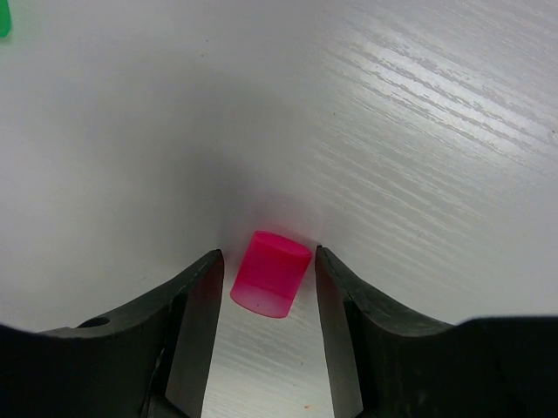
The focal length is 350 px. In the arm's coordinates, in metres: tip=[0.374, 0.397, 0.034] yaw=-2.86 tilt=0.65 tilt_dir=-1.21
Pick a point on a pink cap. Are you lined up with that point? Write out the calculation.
Pink cap: pixel (275, 261)
Spot straight below the gripper: (268, 256)
Error right in the image ≈ 0.004 m
Error up in the image ≈ 0.001 m
Image right, in the arm's axes = (cos(yaw), sin(yaw)) = (cos(-2.86), sin(-2.86)) = (-0.961, -0.278)
Image up, in the arm's axes = (-sin(yaw), cos(yaw)) = (0.278, -0.961)
Move = error right × image right + error up × image up = 0.004 × (-0.961, -0.278) + 0.001 × (0.278, -0.961) = (-0.004, -0.002) m
New position = tip + move = (0.374, 0.397) + (-0.004, -0.002) = (0.370, 0.395) m
Length of the move = √((-0.004)² + (-0.002)²) = 0.004 m
Lined up (within 0.02 m)? 0.004 < 0.02, so yes
